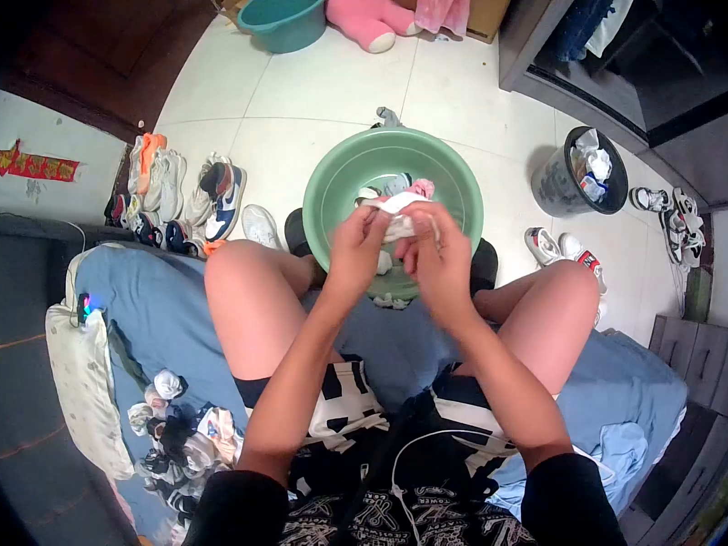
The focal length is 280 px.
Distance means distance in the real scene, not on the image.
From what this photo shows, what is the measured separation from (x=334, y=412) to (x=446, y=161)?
64.5cm

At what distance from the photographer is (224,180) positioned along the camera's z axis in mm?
803

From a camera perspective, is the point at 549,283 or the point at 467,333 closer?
the point at 467,333

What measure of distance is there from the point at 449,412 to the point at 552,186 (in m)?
0.76

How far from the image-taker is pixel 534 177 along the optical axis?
81.3 cm

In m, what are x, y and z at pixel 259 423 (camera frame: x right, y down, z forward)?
(-0.137, 0.191, 0.303)

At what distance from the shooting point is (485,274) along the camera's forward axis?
2.543 ft

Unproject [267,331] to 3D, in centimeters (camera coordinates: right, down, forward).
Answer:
(-12.3, 7.3, 33.7)

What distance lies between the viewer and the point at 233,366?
14.19 inches

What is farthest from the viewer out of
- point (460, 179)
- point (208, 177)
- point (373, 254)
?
point (208, 177)

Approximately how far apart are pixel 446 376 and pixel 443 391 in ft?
0.10

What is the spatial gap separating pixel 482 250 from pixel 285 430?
708 millimetres

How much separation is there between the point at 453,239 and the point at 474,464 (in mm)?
369

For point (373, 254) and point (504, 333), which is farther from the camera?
point (504, 333)

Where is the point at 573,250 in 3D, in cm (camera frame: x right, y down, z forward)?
(74.3, -8.9, 79.0)

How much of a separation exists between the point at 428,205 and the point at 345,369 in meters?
0.28

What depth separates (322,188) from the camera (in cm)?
71.4

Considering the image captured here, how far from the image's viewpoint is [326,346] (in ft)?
1.06

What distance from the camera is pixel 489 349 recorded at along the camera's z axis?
28.4 centimetres

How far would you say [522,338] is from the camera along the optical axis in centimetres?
34.0

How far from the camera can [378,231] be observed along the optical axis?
1.062 ft

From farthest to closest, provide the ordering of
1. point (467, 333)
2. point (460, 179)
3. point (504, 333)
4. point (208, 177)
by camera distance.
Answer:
1. point (208, 177)
2. point (460, 179)
3. point (504, 333)
4. point (467, 333)

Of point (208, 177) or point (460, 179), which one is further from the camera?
point (208, 177)
